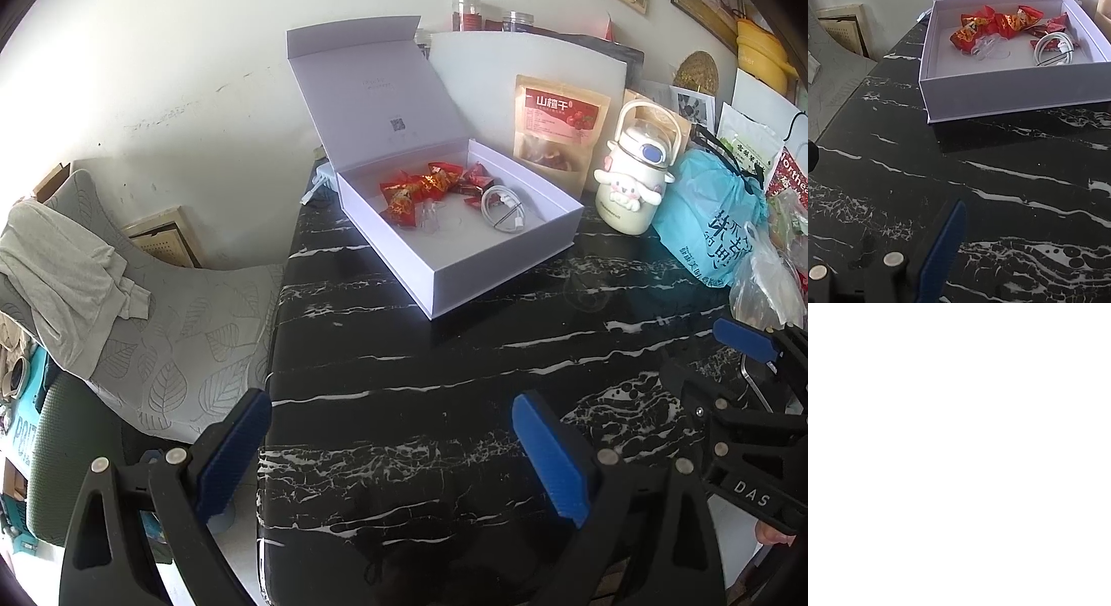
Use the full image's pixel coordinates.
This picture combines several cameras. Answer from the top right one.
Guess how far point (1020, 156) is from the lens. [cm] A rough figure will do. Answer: 27cm
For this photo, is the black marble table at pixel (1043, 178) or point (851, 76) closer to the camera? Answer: the black marble table at pixel (1043, 178)
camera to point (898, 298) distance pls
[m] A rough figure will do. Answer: 0.07m
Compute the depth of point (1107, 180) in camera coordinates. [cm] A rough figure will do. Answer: 24cm
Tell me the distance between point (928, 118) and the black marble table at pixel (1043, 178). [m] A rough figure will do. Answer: 0.14m
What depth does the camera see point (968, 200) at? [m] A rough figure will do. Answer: 0.25m
